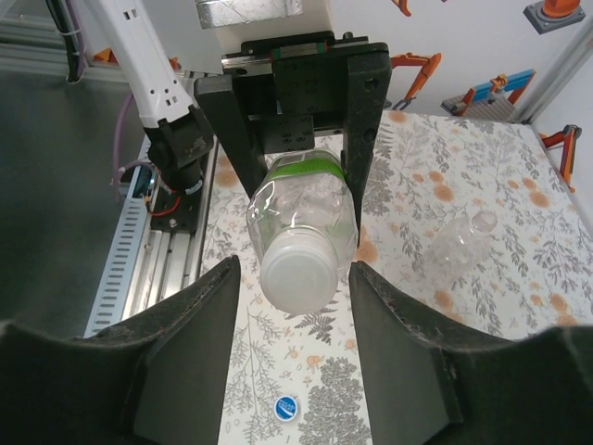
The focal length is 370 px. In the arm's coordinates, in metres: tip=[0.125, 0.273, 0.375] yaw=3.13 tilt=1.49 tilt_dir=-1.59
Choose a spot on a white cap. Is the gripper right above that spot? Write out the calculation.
White cap: pixel (296, 269)
Going straight down, the gripper lands at: (294, 267)
Gap right in the picture ≈ 0.001 m
Gap up in the picture ≈ -0.002 m
Picture right, in the arm's axes = (cos(yaw), sin(yaw)) = (cos(3.13), sin(3.13)) = (-1.000, 0.012)
Picture up, in the arm's axes = (-sin(yaw), cos(yaw)) = (-0.012, -1.000)
Move = gap right × picture right + gap up × picture up = 0.001 × (-1.000, 0.012) + (-0.002) × (-0.012, -1.000) = (-0.001, 0.002) m
Goal = tip + move = (0.125, 0.273) + (-0.001, 0.002) = (0.124, 0.275) m
Length of the move = √((-0.001)² + 0.002²) = 0.002 m
Lined up (within 0.02 m)? 0.002 < 0.02, so yes
